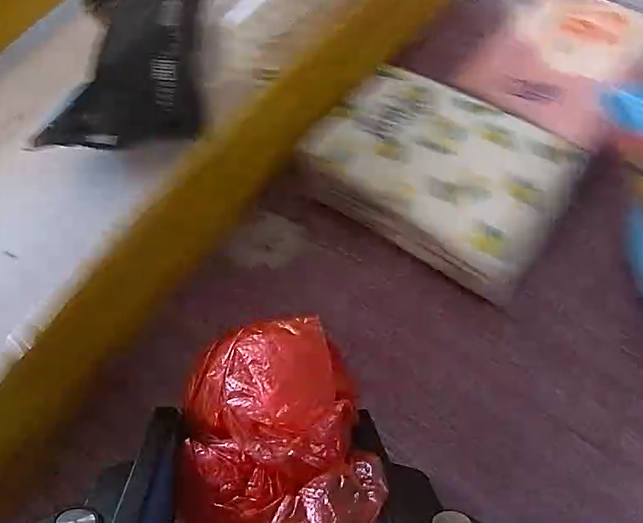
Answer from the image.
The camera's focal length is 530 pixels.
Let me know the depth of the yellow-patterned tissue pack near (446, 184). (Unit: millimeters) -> 142
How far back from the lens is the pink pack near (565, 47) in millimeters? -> 163
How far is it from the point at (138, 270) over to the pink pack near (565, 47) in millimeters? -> 161
